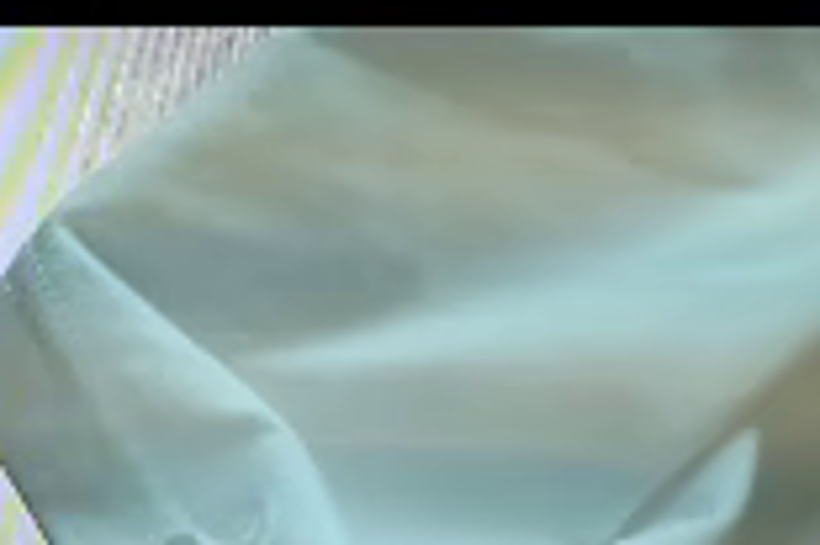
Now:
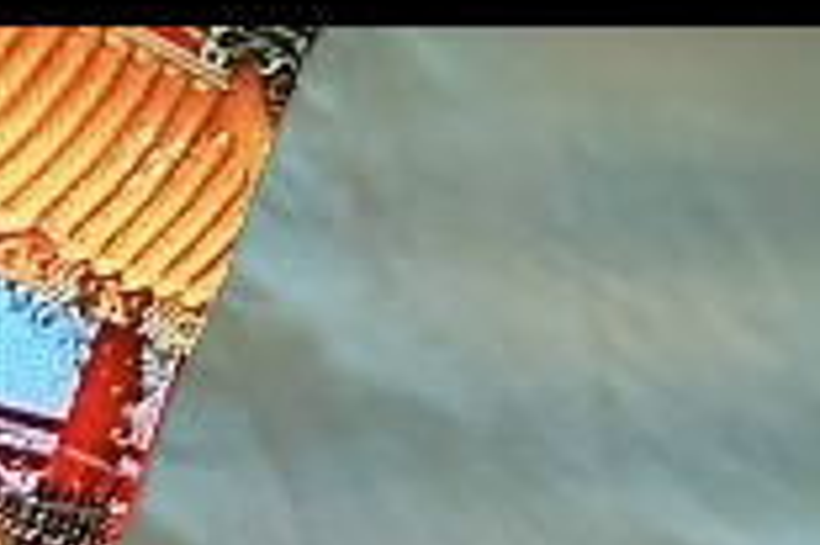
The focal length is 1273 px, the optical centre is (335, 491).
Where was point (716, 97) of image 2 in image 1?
out of view
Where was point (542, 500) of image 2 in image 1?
[320, 243]
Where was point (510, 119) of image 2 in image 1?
out of view
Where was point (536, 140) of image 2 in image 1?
out of view
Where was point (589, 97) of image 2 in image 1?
out of view
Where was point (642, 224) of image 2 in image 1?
out of view
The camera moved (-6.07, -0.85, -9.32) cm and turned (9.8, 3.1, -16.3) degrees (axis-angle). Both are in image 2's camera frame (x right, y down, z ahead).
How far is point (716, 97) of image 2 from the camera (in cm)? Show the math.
In image 1: out of view, so can't triangulate
Depth by eye ≈ 34.3 cm
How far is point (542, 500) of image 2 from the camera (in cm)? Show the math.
In image 1: (320, 243)
Lens distortion: small
With the camera's turn undone = (320, 243) rotated by (-9.8, -3.1, 16.3) degrees = (291, 457)
Shift in x = 291 − 542 = -251 px
Pixels from centre = 291 − 335 = -44 px
Depth = (focal length × move right − pixels from centre × move ahead) / shift = (1273 × (-6.07) − (-44) × (-9.32)) / (-251) = (-7727.11 − 410.08) / (-251) = -8137.19 / (-251) = 32.4 cm
